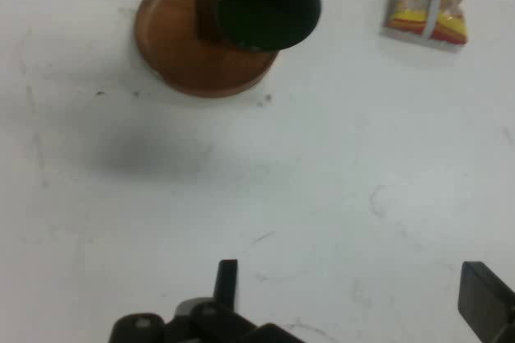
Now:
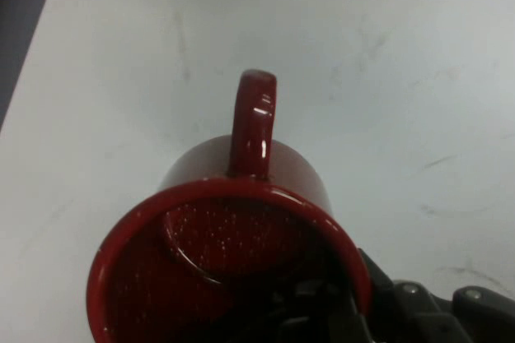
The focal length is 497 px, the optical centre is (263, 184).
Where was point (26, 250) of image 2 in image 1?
out of view
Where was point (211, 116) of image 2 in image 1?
[66, 215]
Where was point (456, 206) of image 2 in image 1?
[282, 271]
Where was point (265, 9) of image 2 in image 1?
[114, 127]
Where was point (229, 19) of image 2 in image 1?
[83, 136]
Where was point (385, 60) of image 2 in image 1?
[214, 161]
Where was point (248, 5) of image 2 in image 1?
[99, 125]
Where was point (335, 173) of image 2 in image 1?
[181, 255]
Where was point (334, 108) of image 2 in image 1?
[177, 201]
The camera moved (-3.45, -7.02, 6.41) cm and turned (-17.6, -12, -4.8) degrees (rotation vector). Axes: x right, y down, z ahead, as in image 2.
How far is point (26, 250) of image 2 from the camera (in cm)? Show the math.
Same point in image 1: out of view, so can't triangulate
Estimated depth ≈ 42.2 cm
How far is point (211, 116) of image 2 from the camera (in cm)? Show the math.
Same point in image 1: (66, 215)
Lens distortion: small
Corrected for the turn = (66, 215) rotated by (17.6, 12, 4.8) degrees = (180, 50)
Disparity in y = 50 − 116 = -66 px
Pixels from centre = 50 − 184 = -134 px
Depth = (focal length × move down − pixels from centre × move ahead) / disparity = (497 × (-7.02) − (-134) × 6.41) / (-66) = (-3488.94 − (-858.94)) / (-66) = -2630 / (-66) = 39.8 cm
